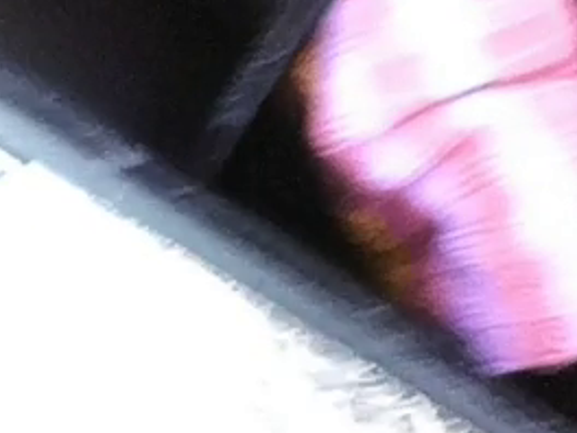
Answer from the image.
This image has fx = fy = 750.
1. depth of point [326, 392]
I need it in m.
0.181 metres or so.
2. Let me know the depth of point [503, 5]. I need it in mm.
Roughly 126 millimetres from the viewpoint.
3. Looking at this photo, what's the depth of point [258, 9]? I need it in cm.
I'd say 17.1 centimetres.
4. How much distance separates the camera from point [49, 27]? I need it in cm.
The camera is 16.4 centimetres from point [49, 27].
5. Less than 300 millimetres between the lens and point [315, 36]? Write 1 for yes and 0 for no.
1
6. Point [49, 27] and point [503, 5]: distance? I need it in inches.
approx 3.9 inches
